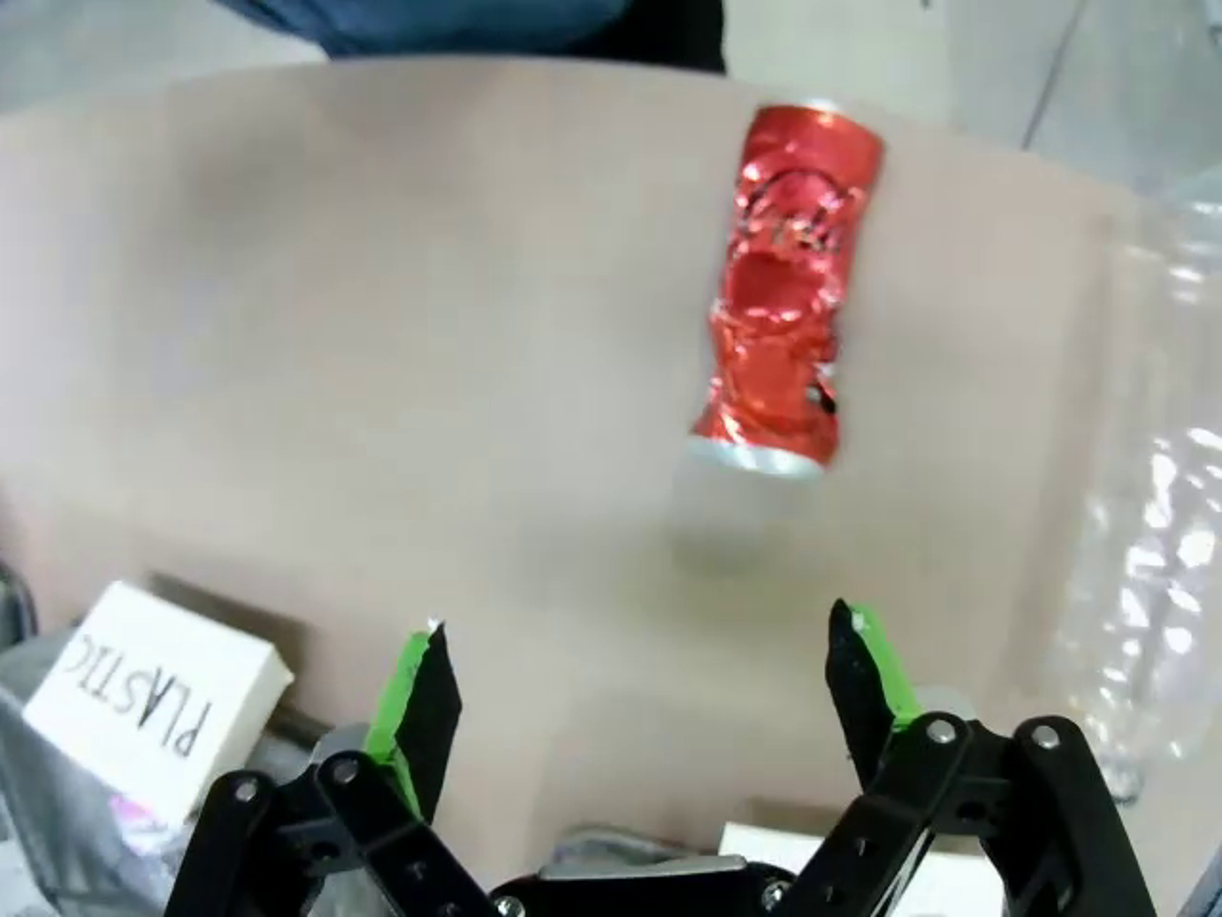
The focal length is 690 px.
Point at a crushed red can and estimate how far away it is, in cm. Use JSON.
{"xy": [812, 163], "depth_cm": 21.3}
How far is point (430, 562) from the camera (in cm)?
29.2
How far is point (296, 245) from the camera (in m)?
0.30
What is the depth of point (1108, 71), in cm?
85.3
